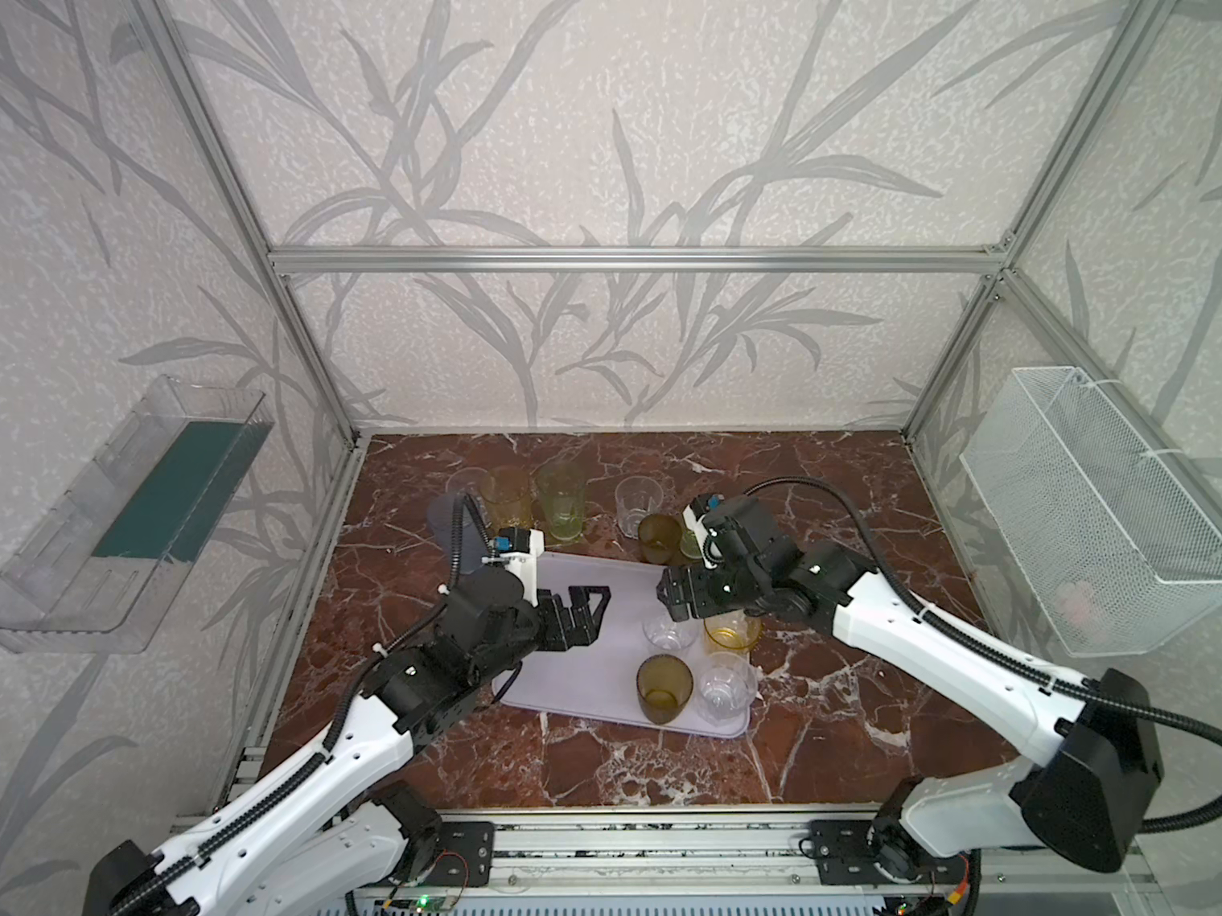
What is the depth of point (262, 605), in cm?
97.6
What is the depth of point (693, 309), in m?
1.073
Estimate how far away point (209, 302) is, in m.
0.861
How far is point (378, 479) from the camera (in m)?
1.165
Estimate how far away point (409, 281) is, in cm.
101.8
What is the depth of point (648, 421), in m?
1.274
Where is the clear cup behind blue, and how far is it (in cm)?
(479, 482), 105.0 cm
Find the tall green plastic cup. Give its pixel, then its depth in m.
(565, 523), 1.014 m
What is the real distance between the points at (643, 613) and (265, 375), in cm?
74.4
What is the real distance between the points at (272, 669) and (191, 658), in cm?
15.9
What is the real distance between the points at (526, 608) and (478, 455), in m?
0.683
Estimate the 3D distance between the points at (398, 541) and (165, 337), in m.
0.463
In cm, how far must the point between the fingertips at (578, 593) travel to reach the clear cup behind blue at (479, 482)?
37.0
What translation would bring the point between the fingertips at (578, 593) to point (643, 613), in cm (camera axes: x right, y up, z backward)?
9.3, -5.1, -11.6
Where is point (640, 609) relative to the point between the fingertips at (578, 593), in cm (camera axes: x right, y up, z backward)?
8.8, -4.6, -12.2
